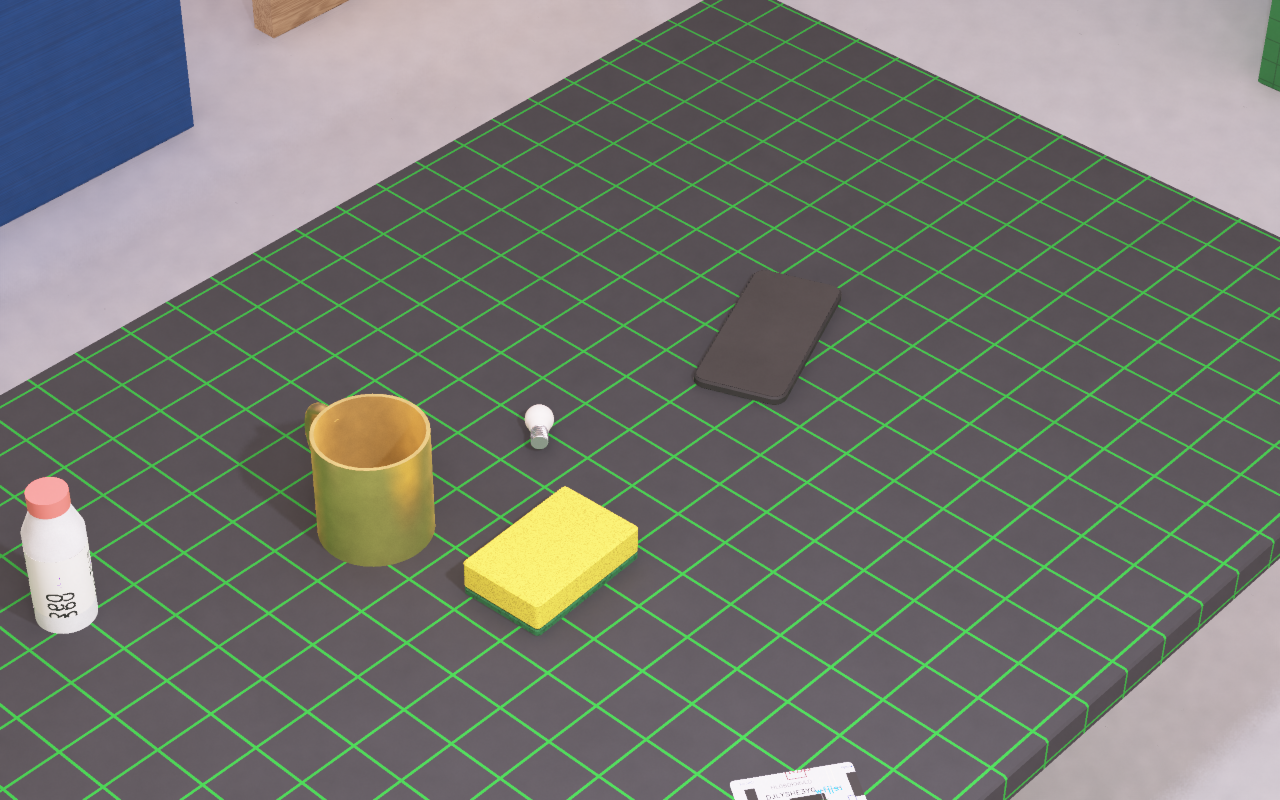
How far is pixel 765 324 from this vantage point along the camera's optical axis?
225.3 centimetres

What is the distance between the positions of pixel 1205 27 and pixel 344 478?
228.2 centimetres

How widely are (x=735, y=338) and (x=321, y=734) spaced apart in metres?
0.526

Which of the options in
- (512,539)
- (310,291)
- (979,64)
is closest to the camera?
(512,539)

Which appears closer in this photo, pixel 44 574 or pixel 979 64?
pixel 44 574

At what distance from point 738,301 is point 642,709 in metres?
0.466

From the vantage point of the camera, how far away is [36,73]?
3.467 metres

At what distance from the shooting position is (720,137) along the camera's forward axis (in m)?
2.479

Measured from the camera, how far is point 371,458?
2080 millimetres

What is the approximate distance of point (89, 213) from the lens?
3.567 m

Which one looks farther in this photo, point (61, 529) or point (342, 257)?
point (342, 257)

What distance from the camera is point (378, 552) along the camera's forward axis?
6.650 feet

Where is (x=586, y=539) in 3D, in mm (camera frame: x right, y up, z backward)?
(-39, -101, -2014)

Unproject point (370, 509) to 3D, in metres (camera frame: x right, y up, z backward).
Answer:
(-0.194, -0.079, -2.000)

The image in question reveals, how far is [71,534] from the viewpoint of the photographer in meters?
1.932

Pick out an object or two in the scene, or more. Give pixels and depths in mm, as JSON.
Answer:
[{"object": "mug", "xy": [371, 498], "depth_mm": 1994}, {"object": "bulb", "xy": [539, 425], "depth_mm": 2135}]

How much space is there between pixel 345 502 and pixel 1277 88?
216.9cm

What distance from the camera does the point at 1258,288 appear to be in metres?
2.310
